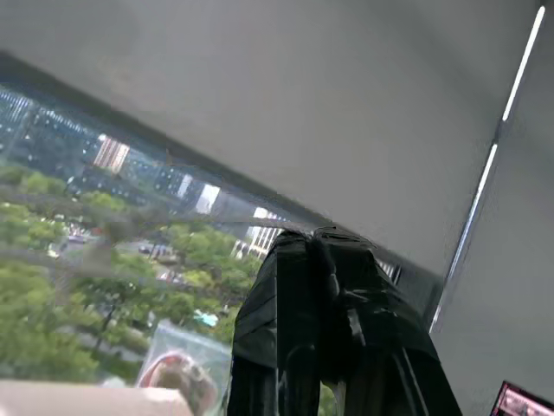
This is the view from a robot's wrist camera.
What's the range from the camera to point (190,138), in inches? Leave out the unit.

28.2

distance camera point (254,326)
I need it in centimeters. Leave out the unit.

6.4

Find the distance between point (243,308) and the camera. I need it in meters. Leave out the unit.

0.071

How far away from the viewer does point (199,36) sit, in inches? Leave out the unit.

27.6

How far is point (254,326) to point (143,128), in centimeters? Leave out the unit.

68.9

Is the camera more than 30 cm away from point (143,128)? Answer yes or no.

yes

